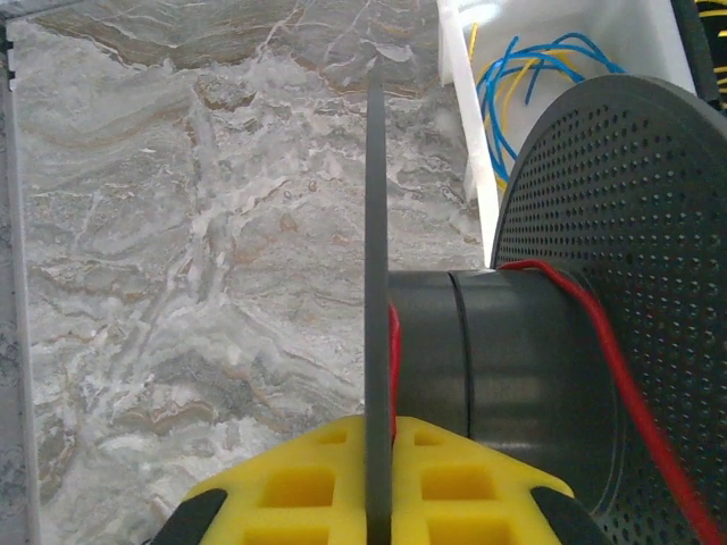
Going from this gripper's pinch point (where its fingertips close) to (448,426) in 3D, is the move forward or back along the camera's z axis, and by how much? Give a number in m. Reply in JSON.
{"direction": "forward", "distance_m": 0.023}

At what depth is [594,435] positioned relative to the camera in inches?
4.52

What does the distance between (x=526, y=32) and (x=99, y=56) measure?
0.354 meters

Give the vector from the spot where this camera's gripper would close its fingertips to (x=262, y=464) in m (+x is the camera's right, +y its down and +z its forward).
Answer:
(-0.018, -0.004, -0.022)

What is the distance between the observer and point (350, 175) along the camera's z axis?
342mm

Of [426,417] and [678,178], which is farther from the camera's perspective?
[426,417]

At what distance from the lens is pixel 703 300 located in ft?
0.281

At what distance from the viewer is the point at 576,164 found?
5.26 inches

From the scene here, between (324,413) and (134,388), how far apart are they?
15.7cm

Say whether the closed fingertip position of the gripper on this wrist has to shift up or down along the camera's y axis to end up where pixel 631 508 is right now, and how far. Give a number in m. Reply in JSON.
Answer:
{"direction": "down", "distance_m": 0.022}

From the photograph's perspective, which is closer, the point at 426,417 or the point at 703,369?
the point at 703,369

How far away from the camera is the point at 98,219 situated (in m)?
0.371

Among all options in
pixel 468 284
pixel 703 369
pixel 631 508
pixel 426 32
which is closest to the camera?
pixel 703 369

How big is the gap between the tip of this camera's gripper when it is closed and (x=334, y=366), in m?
0.244

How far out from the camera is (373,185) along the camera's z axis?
2.66 inches

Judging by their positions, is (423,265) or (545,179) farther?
(423,265)

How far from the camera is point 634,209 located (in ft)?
0.349

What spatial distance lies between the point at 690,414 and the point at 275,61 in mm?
363

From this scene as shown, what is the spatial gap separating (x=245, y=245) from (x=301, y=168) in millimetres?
75

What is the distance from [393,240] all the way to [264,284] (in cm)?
10.6

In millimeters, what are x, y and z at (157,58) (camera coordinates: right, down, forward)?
(-179, -182, 374)

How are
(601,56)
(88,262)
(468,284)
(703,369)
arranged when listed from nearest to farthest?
(703,369)
(468,284)
(601,56)
(88,262)

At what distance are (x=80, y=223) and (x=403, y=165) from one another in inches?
10.86

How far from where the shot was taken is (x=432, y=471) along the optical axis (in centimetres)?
7.0

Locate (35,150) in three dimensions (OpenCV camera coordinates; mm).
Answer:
(-291, -107, 385)

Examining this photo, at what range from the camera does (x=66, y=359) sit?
36.6 centimetres

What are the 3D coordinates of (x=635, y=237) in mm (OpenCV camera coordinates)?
(64, -8, 106)
